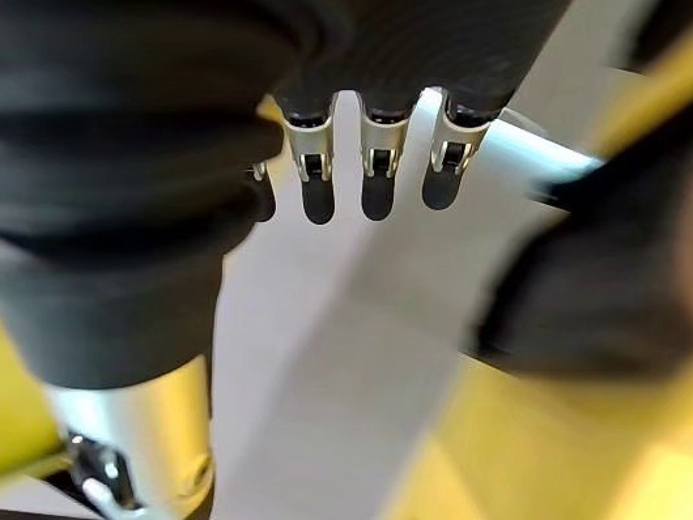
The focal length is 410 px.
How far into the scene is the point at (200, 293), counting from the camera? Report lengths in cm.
6.8 centimeters

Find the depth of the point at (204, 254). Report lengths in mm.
64 millimeters

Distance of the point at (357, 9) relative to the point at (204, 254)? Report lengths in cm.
4.5 centimeters

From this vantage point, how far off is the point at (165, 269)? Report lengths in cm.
6.1 centimeters

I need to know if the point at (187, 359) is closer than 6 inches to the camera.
yes

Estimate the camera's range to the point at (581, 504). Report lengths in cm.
19.0 centimeters

